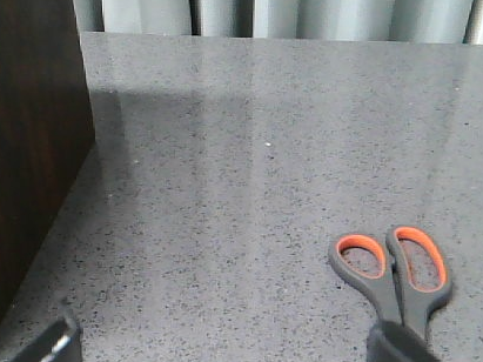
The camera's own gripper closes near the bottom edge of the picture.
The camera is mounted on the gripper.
The fingertips would come level with the scissors after a forward move of 211 millimetres.
The lateral move that lines the hand up with the scissors is 110 millimetres to the right.
